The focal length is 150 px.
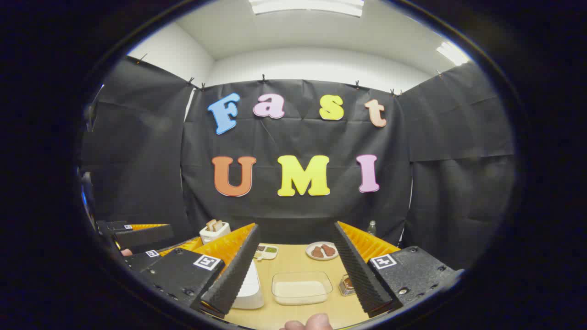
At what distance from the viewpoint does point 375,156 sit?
39.36 inches

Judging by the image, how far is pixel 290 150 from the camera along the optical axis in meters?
1.00

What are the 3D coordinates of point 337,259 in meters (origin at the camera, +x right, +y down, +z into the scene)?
(0.240, 0.570, 0.642)

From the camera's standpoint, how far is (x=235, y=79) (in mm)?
1138

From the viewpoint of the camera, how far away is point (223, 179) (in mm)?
932

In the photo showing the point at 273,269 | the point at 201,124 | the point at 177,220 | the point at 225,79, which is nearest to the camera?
the point at 273,269

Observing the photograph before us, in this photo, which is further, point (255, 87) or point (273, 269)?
point (255, 87)

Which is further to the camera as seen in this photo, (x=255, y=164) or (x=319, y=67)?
(x=319, y=67)

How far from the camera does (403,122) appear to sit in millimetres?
1039

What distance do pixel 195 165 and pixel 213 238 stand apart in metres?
0.58

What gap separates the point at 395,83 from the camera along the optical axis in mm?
1184

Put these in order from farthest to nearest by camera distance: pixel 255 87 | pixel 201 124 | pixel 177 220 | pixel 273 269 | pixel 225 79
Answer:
pixel 225 79 → pixel 255 87 → pixel 201 124 → pixel 177 220 → pixel 273 269

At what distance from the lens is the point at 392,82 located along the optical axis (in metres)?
1.19

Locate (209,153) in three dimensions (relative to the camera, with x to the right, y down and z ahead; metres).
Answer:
(-0.617, -0.126, 0.931)

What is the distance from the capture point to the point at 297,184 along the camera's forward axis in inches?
38.51

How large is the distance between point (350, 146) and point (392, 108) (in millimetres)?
717

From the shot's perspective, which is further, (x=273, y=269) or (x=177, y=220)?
(x=177, y=220)

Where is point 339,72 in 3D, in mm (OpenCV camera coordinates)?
(497, -1219, 1239)

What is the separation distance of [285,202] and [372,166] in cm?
70.5

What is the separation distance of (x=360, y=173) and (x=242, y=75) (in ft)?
5.23

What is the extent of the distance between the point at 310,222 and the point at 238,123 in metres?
0.94

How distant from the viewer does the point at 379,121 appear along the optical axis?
1.05 meters

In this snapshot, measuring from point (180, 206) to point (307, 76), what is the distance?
170.3 centimetres
